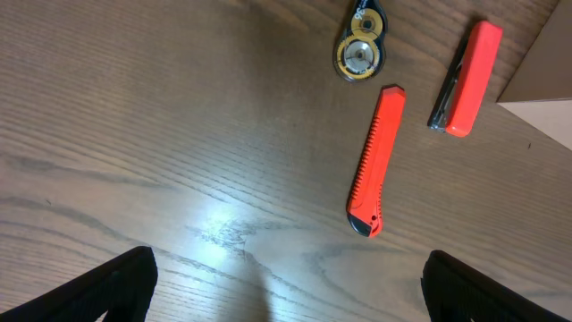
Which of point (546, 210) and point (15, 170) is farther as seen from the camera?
point (546, 210)

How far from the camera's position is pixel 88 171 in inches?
10.89

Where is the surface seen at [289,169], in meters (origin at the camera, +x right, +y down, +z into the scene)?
(0.001, 0.008, 0.288)

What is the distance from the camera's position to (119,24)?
259 millimetres

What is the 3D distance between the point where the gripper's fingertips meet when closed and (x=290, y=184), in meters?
0.196

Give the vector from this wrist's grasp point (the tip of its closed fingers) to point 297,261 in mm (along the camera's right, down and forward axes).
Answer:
(11, 71, 208)

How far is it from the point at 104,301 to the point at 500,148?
353mm

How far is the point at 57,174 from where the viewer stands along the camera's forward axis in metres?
0.275

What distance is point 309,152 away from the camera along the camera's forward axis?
28.7cm

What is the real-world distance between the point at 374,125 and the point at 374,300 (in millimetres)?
191

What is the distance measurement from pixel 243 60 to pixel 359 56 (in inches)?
4.22

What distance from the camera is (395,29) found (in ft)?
0.899

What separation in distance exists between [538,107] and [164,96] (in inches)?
13.37

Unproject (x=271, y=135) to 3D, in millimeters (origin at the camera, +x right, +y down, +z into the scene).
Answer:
(-16, -25, 282)

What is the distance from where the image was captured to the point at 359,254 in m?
0.306

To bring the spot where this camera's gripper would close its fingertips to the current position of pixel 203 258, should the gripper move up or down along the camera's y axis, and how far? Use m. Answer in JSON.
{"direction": "down", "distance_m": 0.065}

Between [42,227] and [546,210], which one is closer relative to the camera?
[42,227]

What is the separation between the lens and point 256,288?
306 millimetres

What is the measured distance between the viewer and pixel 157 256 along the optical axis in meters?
0.294

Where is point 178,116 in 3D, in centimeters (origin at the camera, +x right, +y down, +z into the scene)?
(-10.3, -4.3, 27.4)

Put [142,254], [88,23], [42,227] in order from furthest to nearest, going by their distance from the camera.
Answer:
1. [42,227]
2. [88,23]
3. [142,254]

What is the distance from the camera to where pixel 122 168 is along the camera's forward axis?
27.8 centimetres

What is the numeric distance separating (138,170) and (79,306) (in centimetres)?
24.0

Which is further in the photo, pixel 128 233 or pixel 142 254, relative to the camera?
pixel 128 233

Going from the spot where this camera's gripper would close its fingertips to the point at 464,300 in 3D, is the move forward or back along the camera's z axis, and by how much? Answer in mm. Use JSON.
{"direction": "back", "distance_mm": 21}

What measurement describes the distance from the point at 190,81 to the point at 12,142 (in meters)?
0.177

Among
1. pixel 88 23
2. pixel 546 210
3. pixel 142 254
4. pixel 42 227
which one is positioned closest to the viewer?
pixel 142 254
